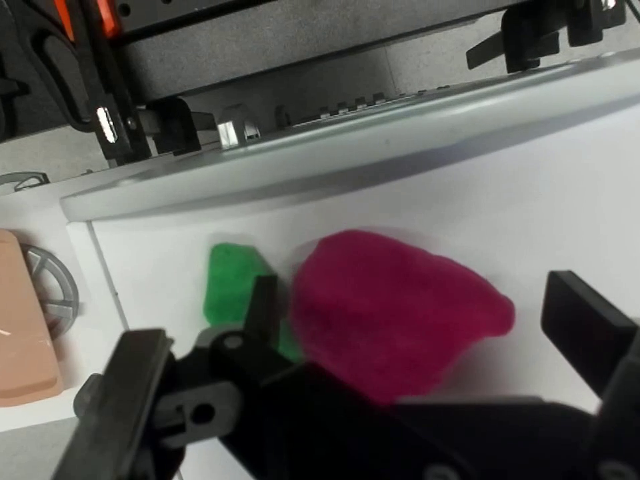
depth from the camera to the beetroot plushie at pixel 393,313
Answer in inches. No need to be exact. 6 in
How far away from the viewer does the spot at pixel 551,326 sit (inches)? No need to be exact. 6 in
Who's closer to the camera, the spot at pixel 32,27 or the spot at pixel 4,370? the spot at pixel 32,27
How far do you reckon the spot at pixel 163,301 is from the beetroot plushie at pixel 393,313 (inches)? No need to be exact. 4 in
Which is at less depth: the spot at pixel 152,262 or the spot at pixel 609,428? the spot at pixel 609,428
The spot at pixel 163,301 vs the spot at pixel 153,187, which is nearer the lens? the spot at pixel 153,187
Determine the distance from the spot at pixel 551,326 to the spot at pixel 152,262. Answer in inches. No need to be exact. 6 in
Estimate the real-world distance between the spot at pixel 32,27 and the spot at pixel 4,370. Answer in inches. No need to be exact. 19 in
